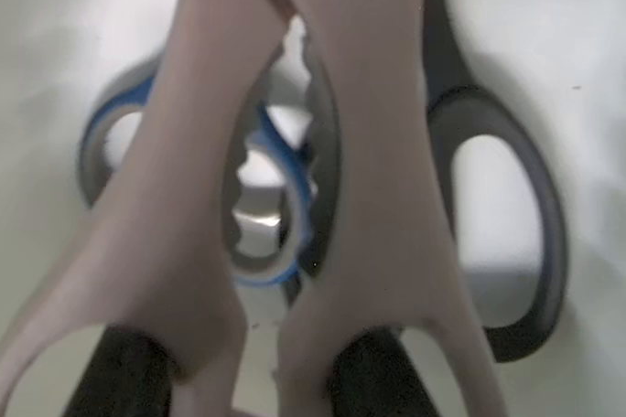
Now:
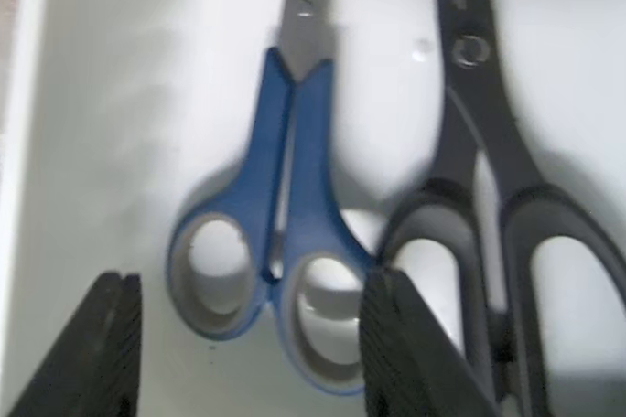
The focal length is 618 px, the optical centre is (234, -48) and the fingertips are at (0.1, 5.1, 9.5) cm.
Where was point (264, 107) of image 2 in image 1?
out of view
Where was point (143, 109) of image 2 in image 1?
out of view
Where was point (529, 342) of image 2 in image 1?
[447, 231]
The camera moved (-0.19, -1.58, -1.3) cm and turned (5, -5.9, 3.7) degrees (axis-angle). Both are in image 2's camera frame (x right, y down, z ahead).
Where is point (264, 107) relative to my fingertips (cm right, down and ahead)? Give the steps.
In image 1: out of view, so can't triangulate
Depth by eye ≈ 17.0 cm
Right of the camera ≈ 0.8 cm
Down from the camera ≈ 4.0 cm
From the fingertips = (right, down, depth) − fingertips = (0.8, 4.0, 17.0) − (0.1, 5.1, 9.5) = (0.7, -1.1, 7.5) cm
Is that point where the fingertips would close? no
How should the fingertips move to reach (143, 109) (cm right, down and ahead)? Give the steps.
In image 1: out of view, so can't triangulate
Depth by eye ≈ 17.6 cm
Right of the camera ≈ -2.6 cm
Down from the camera ≈ 4.2 cm
From the fingertips = (right, down, depth) − fingertips = (-2.6, 4.2, 17.6) − (0.1, 5.1, 9.5) = (-2.7, -0.9, 8.1) cm
Is that point where the fingertips would close? no
